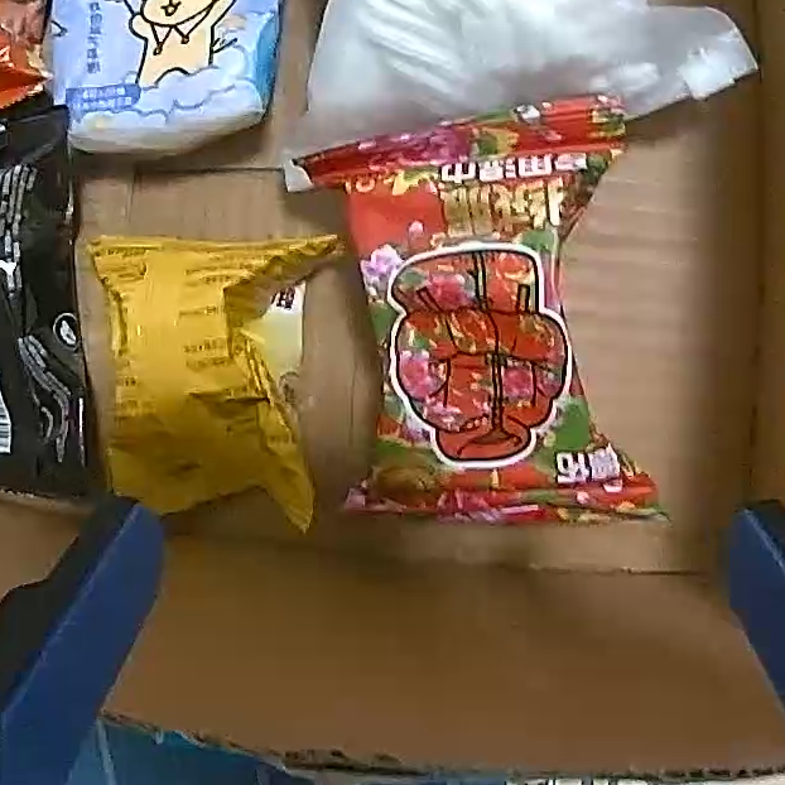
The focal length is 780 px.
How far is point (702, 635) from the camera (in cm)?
16.4
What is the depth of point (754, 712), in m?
0.12
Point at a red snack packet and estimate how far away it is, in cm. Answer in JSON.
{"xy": [463, 215], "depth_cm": 18.4}
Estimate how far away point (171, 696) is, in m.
0.13
